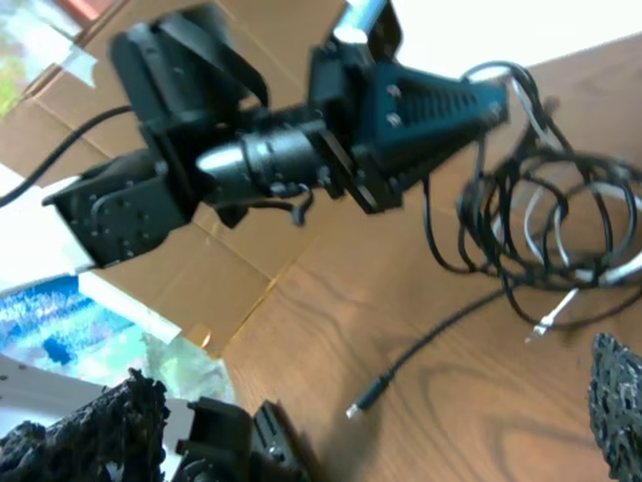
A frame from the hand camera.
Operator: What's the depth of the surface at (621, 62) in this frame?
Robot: Approx. 552 millimetres.
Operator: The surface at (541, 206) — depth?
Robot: Approx. 480 millimetres.
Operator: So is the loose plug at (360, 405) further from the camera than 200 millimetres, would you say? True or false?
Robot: True.
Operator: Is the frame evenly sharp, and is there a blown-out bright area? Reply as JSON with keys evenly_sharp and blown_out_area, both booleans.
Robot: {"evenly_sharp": false, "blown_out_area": true}
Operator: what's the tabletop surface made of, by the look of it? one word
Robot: Wood
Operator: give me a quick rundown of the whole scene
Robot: A black robot arm or gripper assembly reaches in from the upper left over a brown wood-grain surface, next to a messy coil of black and white cables. A black cable end lies loose in the middle, and dark, rough-textured finger tips show at the lower left and right edges. Cardboard and some blue and green painted or printed pictures are on the left.
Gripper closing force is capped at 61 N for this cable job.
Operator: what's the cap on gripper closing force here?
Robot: 61 N
